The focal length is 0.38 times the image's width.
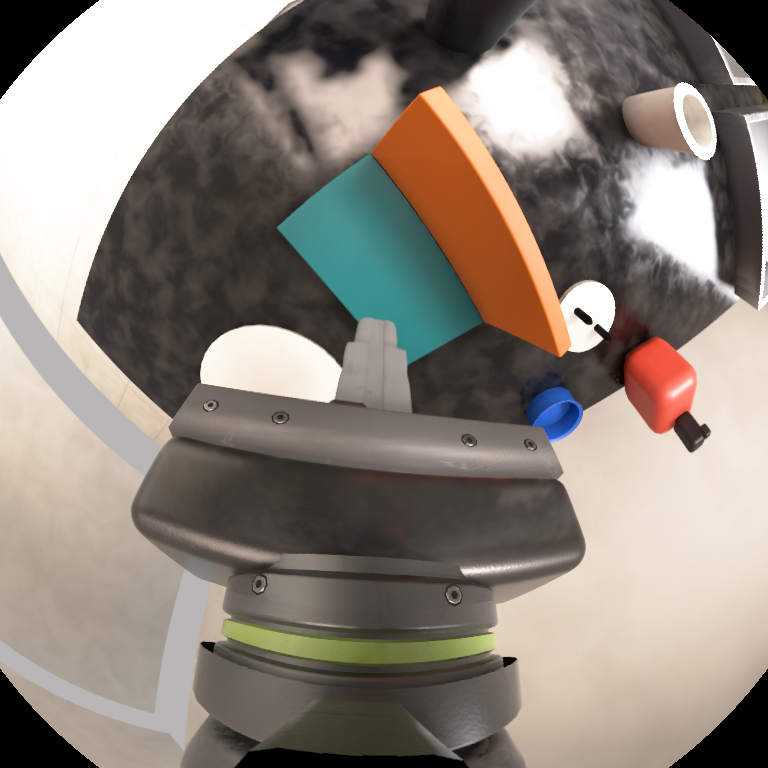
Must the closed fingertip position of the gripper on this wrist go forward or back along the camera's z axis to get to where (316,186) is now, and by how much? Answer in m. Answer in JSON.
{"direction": "forward", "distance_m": 0.087}

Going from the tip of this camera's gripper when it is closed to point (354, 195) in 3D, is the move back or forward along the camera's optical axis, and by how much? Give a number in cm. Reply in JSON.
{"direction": "forward", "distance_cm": 7.1}

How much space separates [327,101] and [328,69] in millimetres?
42

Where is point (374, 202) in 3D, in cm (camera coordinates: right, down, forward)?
(-0.9, -17.3, 23.7)

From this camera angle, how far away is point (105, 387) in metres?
1.61

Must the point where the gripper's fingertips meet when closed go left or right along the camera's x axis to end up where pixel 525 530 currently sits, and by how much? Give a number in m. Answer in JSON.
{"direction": "right", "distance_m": 0.037}

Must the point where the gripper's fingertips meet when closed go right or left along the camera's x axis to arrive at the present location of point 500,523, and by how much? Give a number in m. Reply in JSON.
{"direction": "right", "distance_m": 0.030}

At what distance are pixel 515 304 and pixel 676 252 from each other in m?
0.37

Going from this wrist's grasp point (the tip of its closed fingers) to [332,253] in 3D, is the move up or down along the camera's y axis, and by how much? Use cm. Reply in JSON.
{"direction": "up", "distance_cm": 10.4}

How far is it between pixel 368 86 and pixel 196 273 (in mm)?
302

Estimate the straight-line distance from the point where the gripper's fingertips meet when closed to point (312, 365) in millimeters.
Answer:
237

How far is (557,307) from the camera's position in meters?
0.19

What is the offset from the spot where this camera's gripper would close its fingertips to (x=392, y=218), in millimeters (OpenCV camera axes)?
(13, -132, 85)

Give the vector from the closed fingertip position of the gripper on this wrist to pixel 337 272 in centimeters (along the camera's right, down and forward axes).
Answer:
(-4.4, -8.8, 12.0)

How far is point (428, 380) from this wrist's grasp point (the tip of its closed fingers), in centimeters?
25.2

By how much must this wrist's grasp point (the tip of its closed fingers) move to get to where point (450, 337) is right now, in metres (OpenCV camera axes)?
(0.082, -0.026, 0.166)

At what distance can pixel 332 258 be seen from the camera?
0.27 meters

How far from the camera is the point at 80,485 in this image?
64.64 inches

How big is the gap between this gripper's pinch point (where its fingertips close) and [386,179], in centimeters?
17.5

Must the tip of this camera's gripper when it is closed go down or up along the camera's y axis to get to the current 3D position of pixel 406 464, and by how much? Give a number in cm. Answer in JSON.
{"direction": "down", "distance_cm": 4.7}
